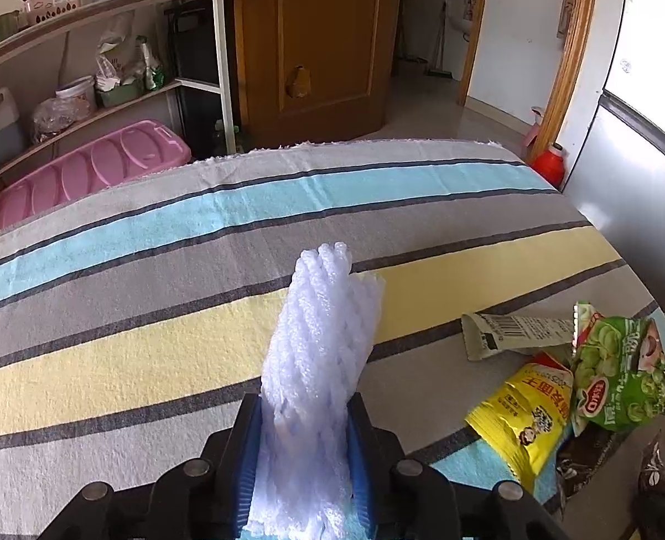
**How far away does the point at [447, 121] sit from the point where this was shot? Roughly is fine. Write numbers in words.**
one thousand eight hundred eighty-four millimetres

**Between the point at [308, 452] and the point at [443, 157], which is at greater depth?**
the point at [443, 157]

**need distance the point at [308, 452] to the point at [248, 42]
Roughly is fine. Write numbers in words.**
one thousand ninety-five millimetres

**Say the depth of the point at [321, 335]. Roughly is fine. Write numbers in words.**
one hundred nine millimetres

**For the point at [248, 42] and the point at [156, 282], how much farther from the camera is the first? Roughly is fine. Write numbers in words.**
six hundred seventy-eight millimetres

